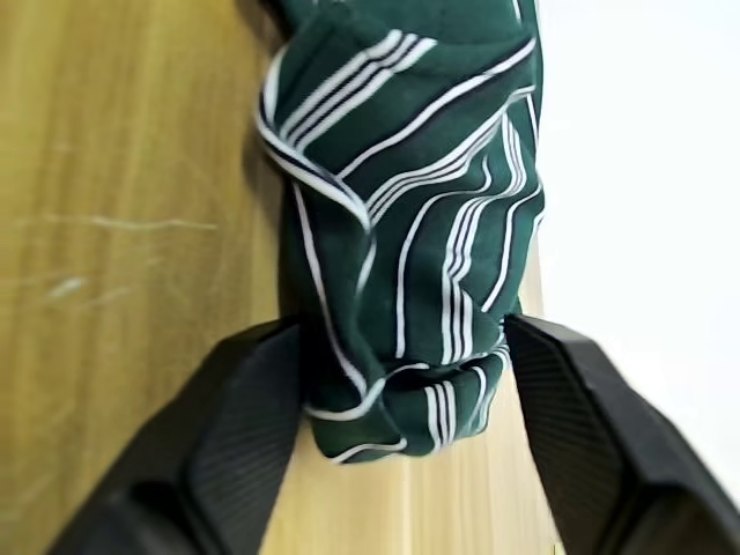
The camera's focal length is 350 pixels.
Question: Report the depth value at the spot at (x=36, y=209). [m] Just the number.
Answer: 0.064

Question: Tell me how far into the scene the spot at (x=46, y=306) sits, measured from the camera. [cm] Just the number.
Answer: 6.4

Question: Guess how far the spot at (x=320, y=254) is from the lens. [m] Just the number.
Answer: 0.090

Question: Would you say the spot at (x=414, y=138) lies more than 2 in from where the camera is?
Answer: Yes.

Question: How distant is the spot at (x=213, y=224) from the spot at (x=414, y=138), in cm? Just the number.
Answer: 5.9

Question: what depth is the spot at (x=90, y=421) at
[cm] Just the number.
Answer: 6.8

